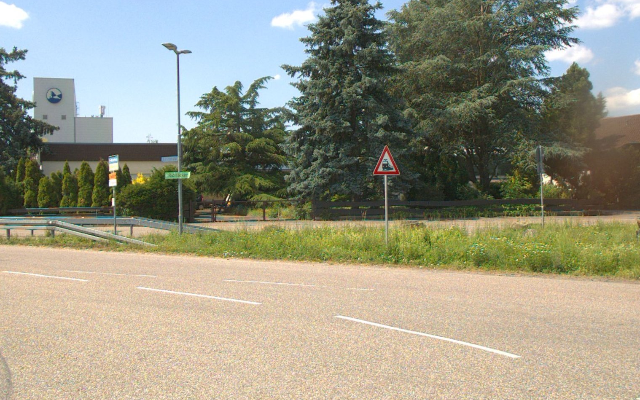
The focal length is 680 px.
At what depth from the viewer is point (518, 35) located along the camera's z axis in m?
44.1

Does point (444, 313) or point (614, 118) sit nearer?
point (444, 313)

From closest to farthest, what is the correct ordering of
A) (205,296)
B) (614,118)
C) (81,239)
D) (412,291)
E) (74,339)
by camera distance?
(74,339) → (205,296) → (412,291) → (81,239) → (614,118)

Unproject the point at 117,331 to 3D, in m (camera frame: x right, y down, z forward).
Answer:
(-2.32, 1.43, 7.82)

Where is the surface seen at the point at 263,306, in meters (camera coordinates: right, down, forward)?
(-0.81, 1.45, 9.84)

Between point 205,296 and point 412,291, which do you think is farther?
point 412,291

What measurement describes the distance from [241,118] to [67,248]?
124 ft

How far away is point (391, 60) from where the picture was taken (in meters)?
38.8

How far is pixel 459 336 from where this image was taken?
24.9ft

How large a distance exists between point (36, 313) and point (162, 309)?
5.36ft

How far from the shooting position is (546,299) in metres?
10.7

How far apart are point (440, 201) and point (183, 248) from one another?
1965 centimetres

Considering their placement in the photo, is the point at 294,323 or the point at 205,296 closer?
the point at 294,323

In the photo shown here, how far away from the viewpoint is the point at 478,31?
41.0 meters

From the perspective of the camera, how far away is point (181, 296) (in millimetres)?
10752

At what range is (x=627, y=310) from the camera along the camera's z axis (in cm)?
944

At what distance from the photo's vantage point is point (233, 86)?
60731 millimetres

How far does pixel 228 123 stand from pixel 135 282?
145 feet

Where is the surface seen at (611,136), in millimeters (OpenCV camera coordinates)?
(22248, -4597, 51972)

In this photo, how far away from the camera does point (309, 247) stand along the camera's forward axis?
18.1 metres

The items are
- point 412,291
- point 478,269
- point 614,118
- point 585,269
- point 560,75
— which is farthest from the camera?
point 614,118

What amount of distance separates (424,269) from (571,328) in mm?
7394

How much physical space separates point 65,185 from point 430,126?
20.1 metres
